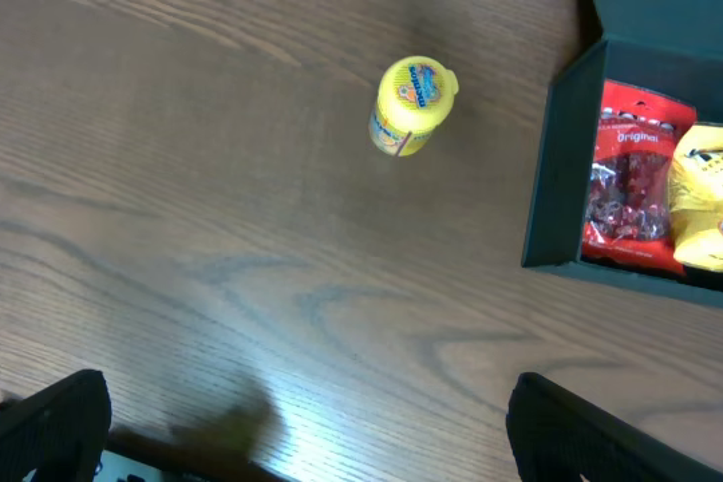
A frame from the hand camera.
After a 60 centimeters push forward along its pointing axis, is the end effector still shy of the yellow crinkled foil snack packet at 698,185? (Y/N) N
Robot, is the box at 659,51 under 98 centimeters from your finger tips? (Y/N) Y
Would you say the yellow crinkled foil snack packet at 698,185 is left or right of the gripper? Right
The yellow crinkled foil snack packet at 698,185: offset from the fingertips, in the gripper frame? Right by 33.4 centimeters / down by 4.6 centimeters / forward by 27.9 centimeters
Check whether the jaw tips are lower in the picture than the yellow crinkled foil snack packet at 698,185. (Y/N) Y
